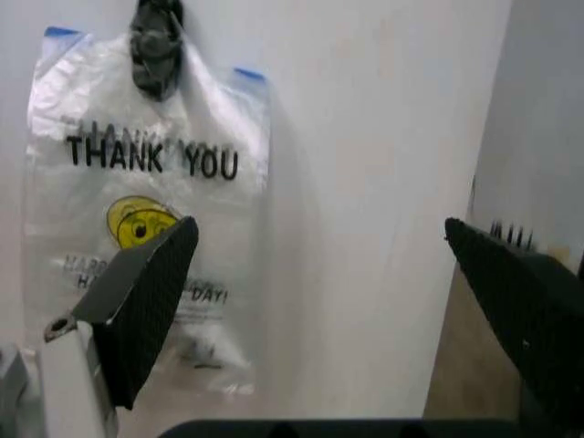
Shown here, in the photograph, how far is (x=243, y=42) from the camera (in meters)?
0.429

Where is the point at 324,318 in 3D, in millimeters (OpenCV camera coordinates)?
(61, 124, 504)

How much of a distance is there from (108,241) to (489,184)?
23.39 inches

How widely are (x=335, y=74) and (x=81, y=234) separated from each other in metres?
0.404

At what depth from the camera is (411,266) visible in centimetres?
49.9

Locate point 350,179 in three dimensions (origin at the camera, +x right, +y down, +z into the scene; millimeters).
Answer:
(99, -50, 470)

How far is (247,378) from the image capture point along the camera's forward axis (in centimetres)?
43.0

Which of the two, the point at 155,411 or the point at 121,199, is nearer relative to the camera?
the point at 121,199

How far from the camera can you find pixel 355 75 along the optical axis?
445mm

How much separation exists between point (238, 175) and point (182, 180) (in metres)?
0.080

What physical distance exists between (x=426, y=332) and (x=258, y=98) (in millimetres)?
413

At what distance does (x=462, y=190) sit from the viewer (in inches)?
19.02

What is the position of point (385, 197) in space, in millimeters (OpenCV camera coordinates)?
(157, -28, 478)

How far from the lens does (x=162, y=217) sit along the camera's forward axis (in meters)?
0.409

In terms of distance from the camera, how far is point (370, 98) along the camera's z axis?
45.1 centimetres

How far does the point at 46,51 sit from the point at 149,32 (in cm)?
14.4

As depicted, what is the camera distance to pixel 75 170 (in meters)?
0.402

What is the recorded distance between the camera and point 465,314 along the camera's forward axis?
50.6 cm

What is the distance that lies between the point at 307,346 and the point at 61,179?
1.358 ft

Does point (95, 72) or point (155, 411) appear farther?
point (155, 411)
